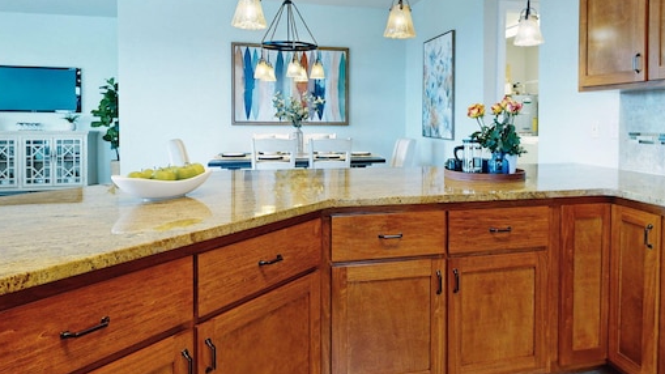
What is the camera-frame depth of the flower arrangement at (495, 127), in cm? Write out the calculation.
Edge pixels: (506, 96), (506, 155)
Physical size parallel to the image plane ≈ 28.5 cm
Size in the image = 155 - 96 = 59 px
Focal length ≈ 480 px
Distance = focal length · physical size / size in the image = 480 · 28.5 / 59 = 231.9 cm
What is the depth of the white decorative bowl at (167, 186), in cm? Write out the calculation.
Edge pixels: (112, 179), (210, 173)
Physical size parallel to the image plane ≈ 33.2 cm
Size in the image = √((210 - 112)² + (179 - 173)²) = 98 px
Distance = focal length · physical size / size in the image = 480 · 33.2 / 98 = 162.6 cm
